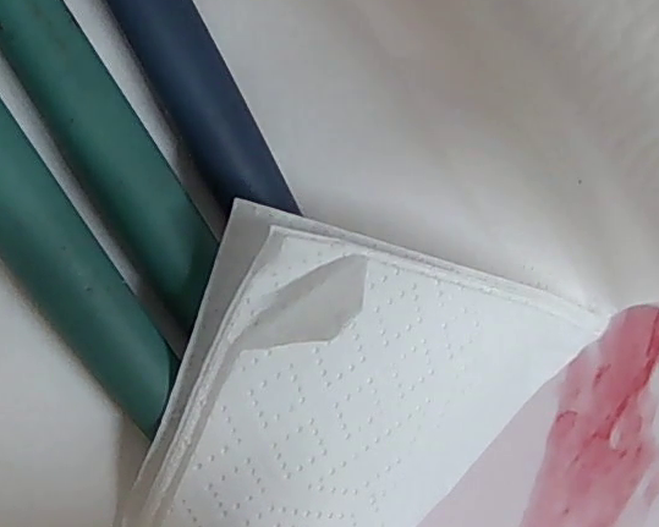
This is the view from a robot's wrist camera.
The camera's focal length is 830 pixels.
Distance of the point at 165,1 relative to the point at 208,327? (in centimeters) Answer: That's roughly 3.4 cm.
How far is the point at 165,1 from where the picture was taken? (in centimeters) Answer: Its depth is about 8.2 cm.
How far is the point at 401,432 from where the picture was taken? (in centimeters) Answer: Roughly 10.5 cm from the viewpoint.
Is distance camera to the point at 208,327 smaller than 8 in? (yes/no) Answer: yes
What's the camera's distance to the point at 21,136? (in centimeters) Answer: Maybe 7.4 cm.
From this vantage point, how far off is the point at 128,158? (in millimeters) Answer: It's roughly 81 mm from the lens.
